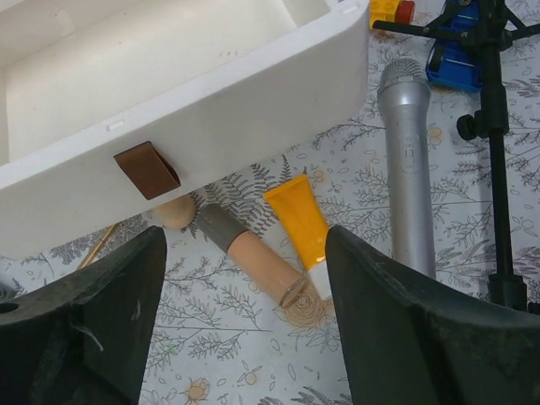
[request] How long would the dark-capped beige tube seen at x=280, y=281 be if I held it up to a ruler? In cm, please. Answer in JSON.
[reply] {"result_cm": 11.9}
[request] Measure the width of the dark-capped beige tube seen at x=280, y=281 from the image. In cm, please. Answer in JSON.
[reply] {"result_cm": 3.0}
[request] Estimate, in the real 3D scene, the distance from the white drawer box seen at x=197, y=54 to the dark-capped beige tube seen at x=280, y=281. In cm, please. Answer in JSON.
[reply] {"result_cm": 18.9}
